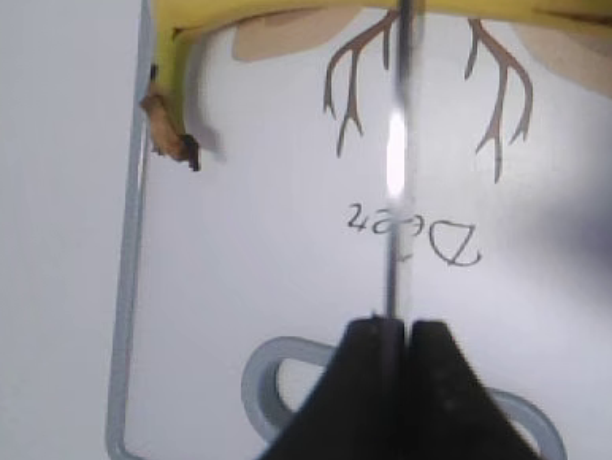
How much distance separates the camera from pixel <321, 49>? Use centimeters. 25.6
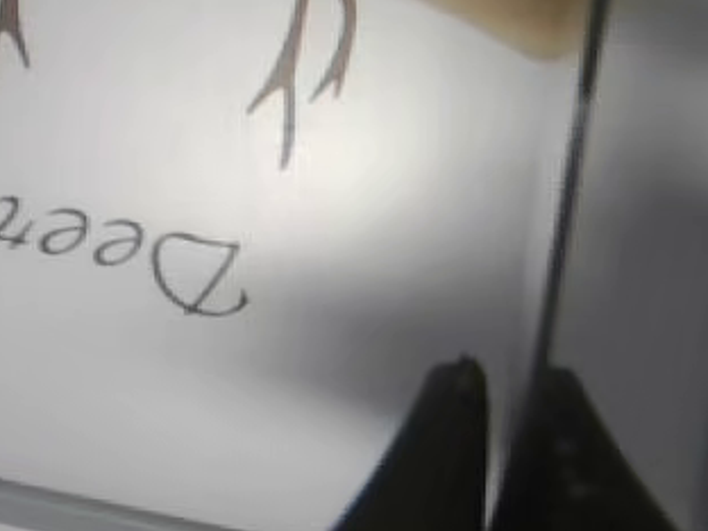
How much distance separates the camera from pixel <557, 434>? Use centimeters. 10.1
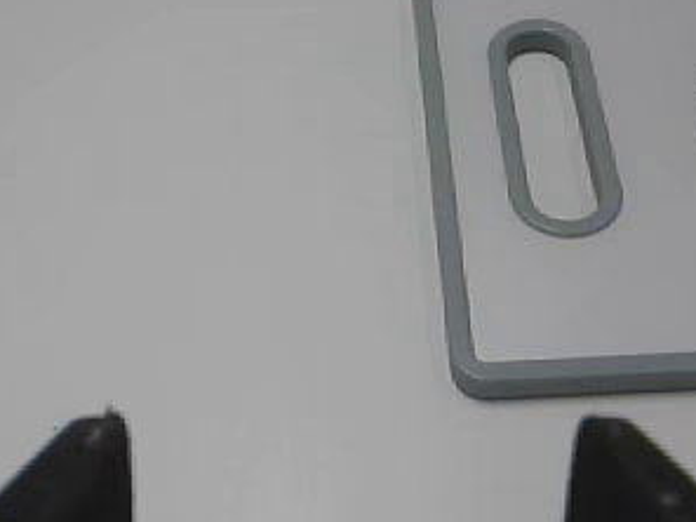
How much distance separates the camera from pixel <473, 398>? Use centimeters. 38.7
